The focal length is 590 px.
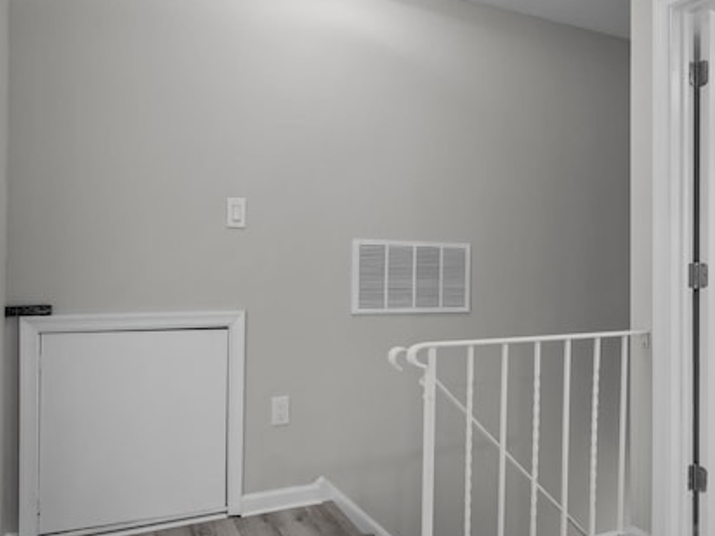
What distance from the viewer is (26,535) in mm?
2146

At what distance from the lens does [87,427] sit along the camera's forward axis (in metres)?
2.25

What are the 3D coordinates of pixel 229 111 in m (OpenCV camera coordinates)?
(-0.53, -0.66, 2.47)

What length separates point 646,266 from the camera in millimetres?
2176

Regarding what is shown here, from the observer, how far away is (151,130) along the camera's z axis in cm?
235

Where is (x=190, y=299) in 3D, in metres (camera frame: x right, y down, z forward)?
(-0.68, 0.13, 2.41)

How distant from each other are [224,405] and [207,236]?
2.28ft

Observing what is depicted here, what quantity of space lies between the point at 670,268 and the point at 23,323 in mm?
2326

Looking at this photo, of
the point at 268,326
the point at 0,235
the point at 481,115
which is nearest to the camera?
the point at 0,235

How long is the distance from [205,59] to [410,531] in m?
2.36

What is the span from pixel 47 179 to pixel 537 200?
2.39 meters

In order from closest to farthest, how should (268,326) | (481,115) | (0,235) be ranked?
(0,235) → (268,326) → (481,115)

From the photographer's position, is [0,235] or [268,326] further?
[268,326]

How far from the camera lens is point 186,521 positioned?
237 centimetres

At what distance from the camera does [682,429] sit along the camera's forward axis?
209 centimetres

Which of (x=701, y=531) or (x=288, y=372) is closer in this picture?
(x=701, y=531)

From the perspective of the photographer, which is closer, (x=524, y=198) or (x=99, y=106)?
(x=99, y=106)

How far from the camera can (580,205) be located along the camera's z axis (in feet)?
11.1

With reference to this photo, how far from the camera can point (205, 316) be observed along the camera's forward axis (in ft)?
7.91

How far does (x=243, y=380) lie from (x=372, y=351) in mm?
624

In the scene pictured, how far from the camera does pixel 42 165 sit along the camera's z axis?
7.22ft

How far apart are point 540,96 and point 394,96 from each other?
3.13 feet

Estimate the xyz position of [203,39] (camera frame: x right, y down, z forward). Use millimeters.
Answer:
(-630, -943, 2423)
